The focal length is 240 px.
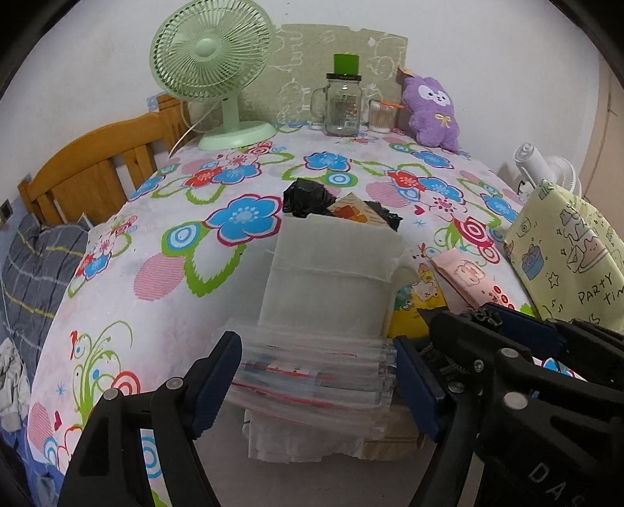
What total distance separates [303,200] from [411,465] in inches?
7.75

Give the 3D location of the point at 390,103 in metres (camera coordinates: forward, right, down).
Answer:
(0.456, 0.176, -0.347)

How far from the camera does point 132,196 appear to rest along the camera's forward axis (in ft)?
0.999

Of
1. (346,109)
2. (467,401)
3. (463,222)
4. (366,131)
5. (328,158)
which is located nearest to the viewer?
(467,401)

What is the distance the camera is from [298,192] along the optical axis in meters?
0.188

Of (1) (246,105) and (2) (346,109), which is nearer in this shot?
(2) (346,109)

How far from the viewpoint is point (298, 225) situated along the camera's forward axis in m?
0.137

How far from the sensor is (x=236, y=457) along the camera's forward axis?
0.291ft

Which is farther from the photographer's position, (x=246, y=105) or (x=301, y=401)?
(x=246, y=105)

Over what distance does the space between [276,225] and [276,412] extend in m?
0.171

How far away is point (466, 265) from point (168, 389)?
22.4 cm

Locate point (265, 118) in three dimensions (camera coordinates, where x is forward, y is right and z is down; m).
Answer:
(0.544, -0.118, -0.350)

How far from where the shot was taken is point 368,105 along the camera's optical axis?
0.534 metres

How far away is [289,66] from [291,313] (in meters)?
0.593

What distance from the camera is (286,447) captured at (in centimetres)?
8.4

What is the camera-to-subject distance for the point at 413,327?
0.123m

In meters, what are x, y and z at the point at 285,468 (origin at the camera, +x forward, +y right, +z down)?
(0.086, -0.014, 0.109)

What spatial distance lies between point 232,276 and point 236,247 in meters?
0.032

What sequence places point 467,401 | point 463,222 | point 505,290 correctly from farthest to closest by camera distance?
point 463,222
point 505,290
point 467,401

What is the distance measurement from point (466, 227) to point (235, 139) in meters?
0.418

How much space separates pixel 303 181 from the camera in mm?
192

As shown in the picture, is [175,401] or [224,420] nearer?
[175,401]

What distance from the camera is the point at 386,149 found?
1.371 ft
